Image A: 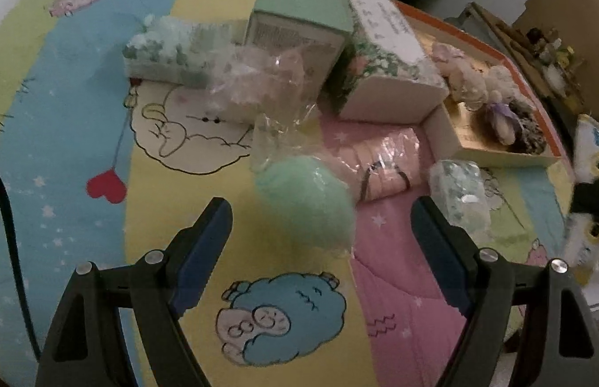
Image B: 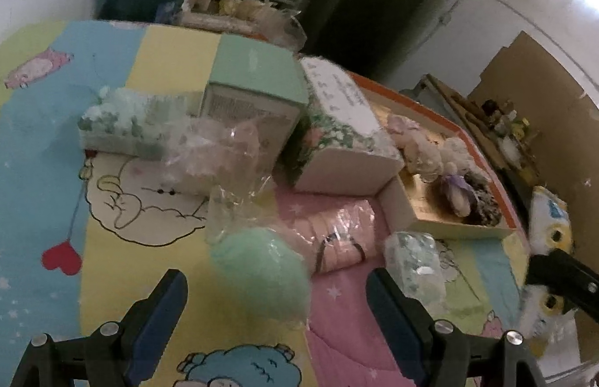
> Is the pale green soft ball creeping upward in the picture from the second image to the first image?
yes
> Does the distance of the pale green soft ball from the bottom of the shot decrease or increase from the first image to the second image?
decrease
